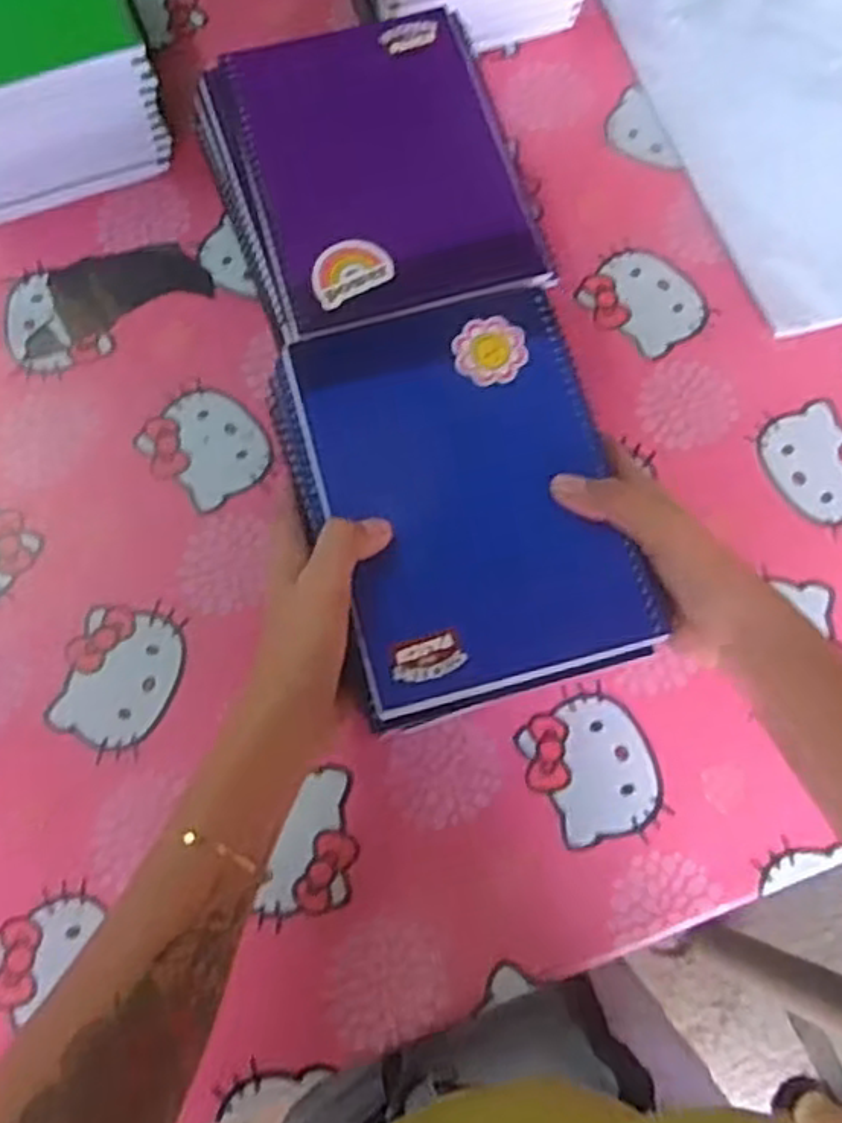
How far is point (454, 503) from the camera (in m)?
0.46
